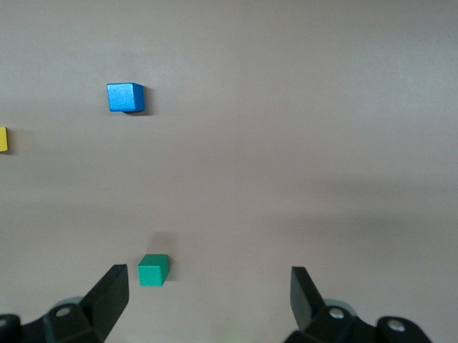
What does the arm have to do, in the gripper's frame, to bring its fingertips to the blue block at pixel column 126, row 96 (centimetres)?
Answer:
left by 17.6; up by 15.7; forward by 36.0
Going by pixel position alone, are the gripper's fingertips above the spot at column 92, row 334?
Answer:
yes
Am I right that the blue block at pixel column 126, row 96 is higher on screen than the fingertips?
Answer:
yes
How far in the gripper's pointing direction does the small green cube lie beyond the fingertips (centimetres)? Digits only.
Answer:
38.0
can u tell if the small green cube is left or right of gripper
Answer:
left
